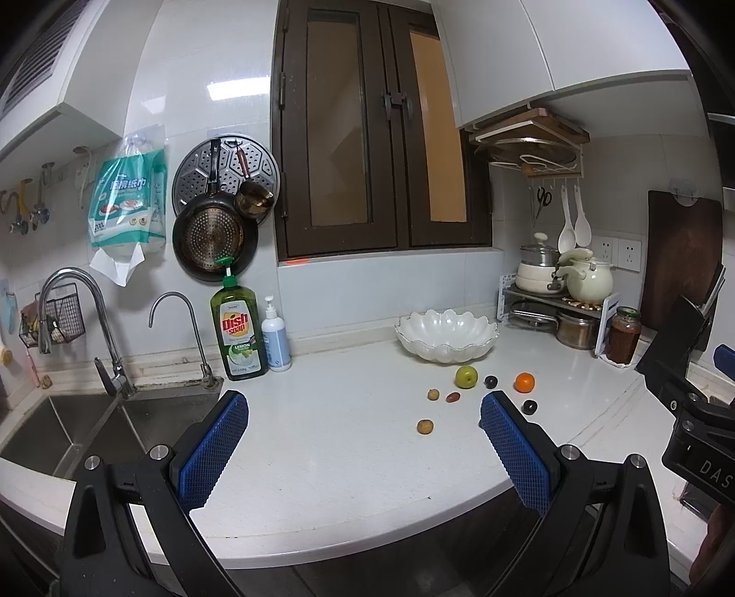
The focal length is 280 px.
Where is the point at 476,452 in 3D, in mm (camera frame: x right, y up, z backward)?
(175, -220, -379)

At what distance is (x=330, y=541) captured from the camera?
0.25m

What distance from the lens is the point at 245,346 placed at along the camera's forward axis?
0.62m

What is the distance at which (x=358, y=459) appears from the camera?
392 millimetres

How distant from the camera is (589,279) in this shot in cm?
60.5

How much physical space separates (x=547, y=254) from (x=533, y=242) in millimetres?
270

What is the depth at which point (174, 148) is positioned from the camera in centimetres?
53.0

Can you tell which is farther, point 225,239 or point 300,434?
point 225,239

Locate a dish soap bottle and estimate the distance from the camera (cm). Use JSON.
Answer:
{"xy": [238, 330], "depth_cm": 60.6}

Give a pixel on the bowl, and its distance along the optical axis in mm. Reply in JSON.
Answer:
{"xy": [447, 335], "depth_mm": 823}

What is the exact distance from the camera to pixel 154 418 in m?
0.50

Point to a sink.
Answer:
(92,423)

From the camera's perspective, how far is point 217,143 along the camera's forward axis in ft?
1.82

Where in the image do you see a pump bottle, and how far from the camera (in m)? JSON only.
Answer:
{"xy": [276, 335], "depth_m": 0.652}

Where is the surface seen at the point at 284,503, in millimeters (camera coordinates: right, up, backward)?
(-107, -257, -306)

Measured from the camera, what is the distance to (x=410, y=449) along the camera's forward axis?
1.328ft

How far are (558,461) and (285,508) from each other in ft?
1.17

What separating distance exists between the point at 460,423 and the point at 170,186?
863 millimetres

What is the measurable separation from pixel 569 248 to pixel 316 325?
813 millimetres

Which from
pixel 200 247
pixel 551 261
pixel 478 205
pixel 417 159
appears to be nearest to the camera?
pixel 200 247

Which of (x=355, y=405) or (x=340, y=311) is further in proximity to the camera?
(x=340, y=311)
